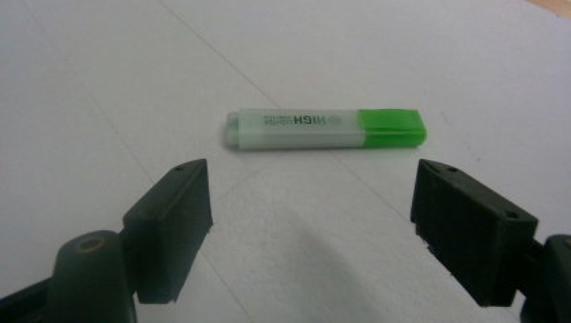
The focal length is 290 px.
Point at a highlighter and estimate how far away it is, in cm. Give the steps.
Pixel: (326, 128)
Edge pixels: (224, 129), (426, 129)
Span in the image = 426 - 224 = 202 px
Physical span: about 12.2 cm
Depth = focal length * physical span / span in the image = 290 * 12.2 / 202 = 17.5 cm
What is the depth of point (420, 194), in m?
0.094
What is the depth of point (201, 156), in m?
0.174
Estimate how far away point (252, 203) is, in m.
0.159
